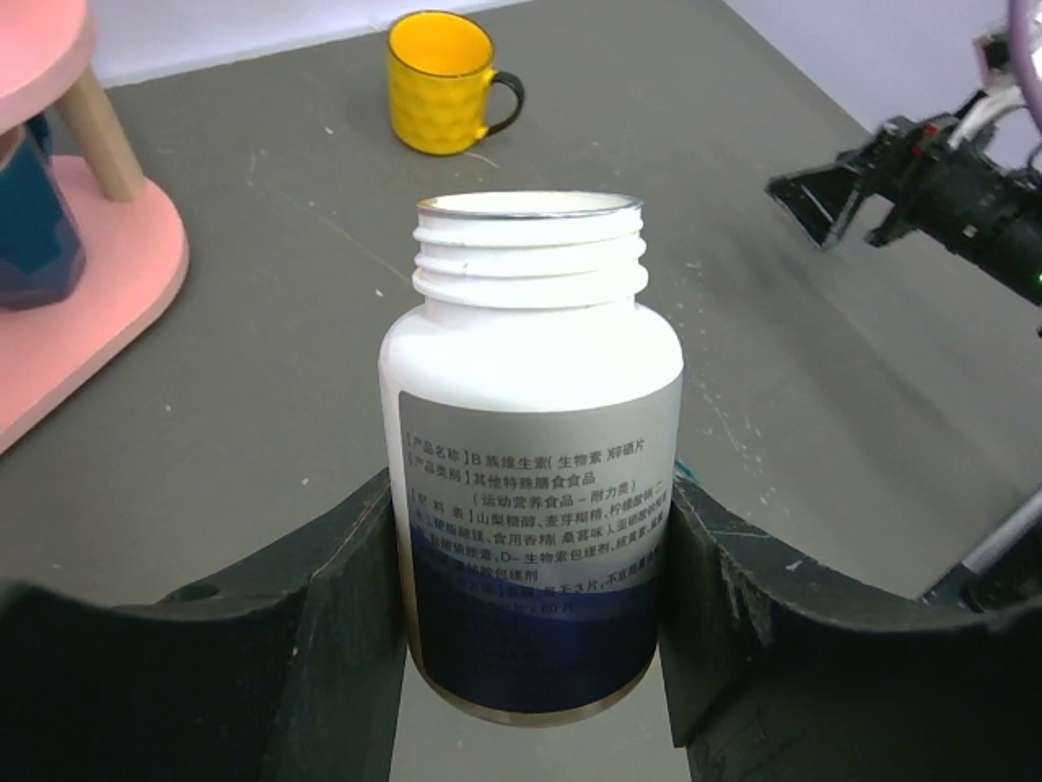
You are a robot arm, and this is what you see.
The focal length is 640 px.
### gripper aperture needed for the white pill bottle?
4.6 centimetres

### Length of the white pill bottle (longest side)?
9.0 centimetres

